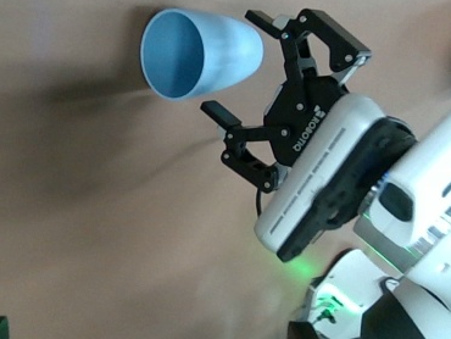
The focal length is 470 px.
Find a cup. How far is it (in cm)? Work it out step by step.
Pixel: (181, 60)
Endpoints: (201, 11), (201, 94)
Size in pixels = 94 - 11 = 83 px
Actual size: about 7.2 cm
Distance from the camera = focal length * actual size / size in pixels = 470 * 7.2 / 83 = 40.8 cm
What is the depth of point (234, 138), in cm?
40.8
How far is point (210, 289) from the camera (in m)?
0.705
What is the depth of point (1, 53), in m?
0.353
